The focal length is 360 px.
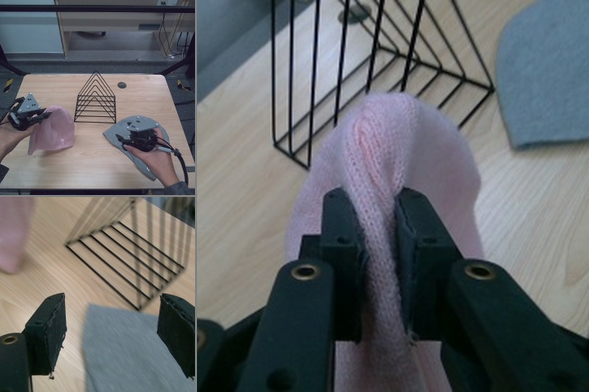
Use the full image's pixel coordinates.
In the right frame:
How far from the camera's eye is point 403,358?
0.10 metres

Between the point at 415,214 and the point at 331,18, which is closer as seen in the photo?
the point at 415,214

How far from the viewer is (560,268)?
0.29 meters

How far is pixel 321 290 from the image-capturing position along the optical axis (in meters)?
0.07

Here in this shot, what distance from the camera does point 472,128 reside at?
374 millimetres

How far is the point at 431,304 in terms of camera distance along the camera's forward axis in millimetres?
85

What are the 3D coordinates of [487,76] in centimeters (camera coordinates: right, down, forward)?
(9.7, -12.7, 39.3)

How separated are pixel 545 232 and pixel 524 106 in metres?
0.13

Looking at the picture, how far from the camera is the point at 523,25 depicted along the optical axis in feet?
1.43

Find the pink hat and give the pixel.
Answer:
(398,155)

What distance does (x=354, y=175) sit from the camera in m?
0.11

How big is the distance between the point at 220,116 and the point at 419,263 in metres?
0.44

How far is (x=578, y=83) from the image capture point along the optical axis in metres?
0.38

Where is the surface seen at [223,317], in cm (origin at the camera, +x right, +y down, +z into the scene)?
(-15.1, 11.0, 29.8)

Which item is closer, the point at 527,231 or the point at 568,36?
the point at 527,231

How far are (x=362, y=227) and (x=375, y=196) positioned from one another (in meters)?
0.01

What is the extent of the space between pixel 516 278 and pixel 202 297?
0.28 metres

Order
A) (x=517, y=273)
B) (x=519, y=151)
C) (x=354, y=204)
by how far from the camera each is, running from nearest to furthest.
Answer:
(x=354, y=204), (x=517, y=273), (x=519, y=151)
